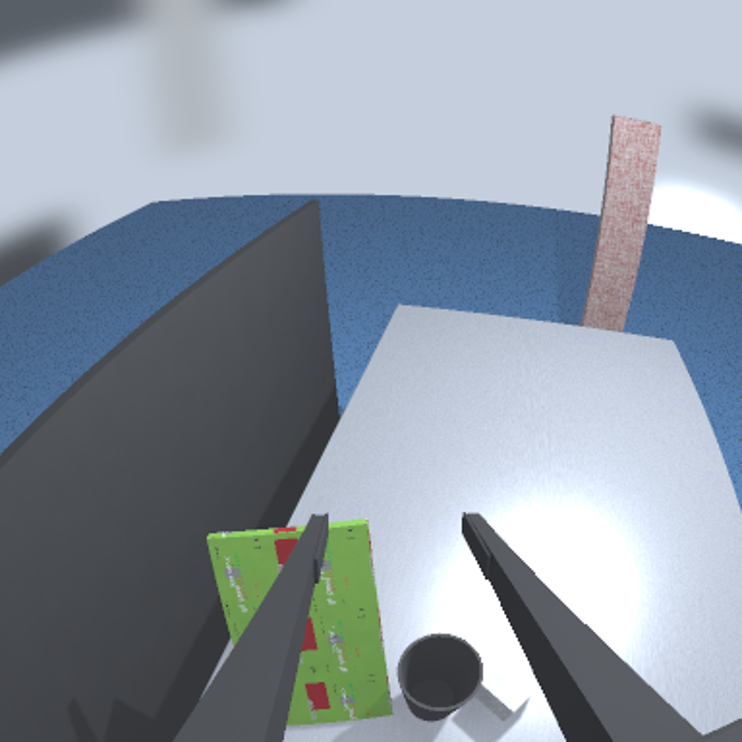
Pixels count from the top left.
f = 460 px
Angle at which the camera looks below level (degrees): 35
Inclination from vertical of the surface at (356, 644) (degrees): 34
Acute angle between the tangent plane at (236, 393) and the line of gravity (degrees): 0
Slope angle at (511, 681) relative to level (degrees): 0
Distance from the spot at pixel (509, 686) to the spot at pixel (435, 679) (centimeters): 9
